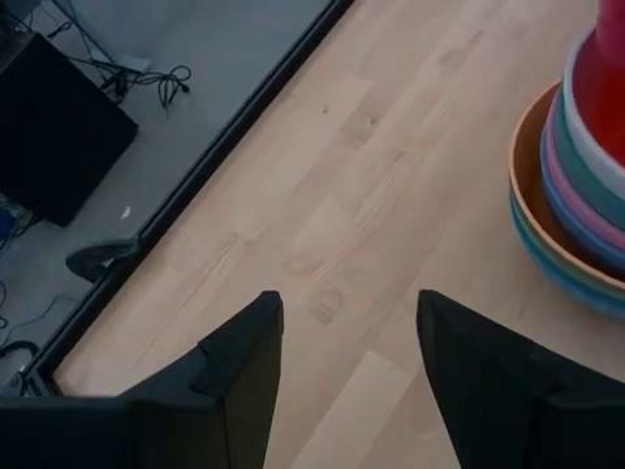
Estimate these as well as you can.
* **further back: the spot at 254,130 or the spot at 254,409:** spot at 254,130
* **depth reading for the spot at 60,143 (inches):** 72.8
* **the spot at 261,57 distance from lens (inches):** 78.2
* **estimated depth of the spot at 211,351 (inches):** 2.8
